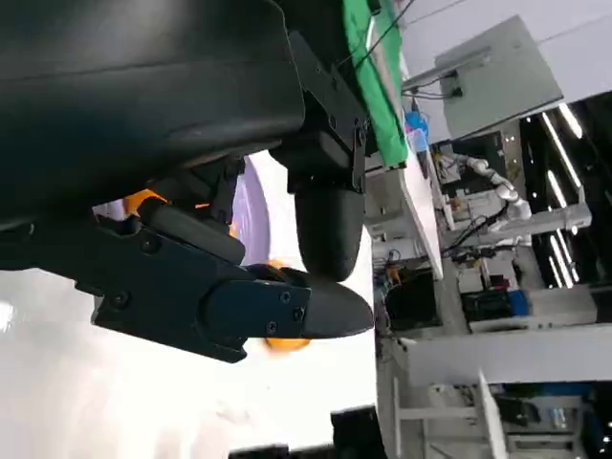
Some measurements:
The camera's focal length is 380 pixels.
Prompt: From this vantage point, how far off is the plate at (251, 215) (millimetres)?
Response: About 435 millimetres from the camera.

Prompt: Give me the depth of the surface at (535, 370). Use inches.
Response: Roughly 106.5 inches.

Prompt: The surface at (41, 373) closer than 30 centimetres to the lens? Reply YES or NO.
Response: YES

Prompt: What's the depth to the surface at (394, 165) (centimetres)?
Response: Roughly 107.8 centimetres.

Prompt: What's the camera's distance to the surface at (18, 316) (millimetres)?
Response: 210 millimetres, roughly.

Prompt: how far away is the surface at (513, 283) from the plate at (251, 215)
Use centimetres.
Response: About 488.1 centimetres.

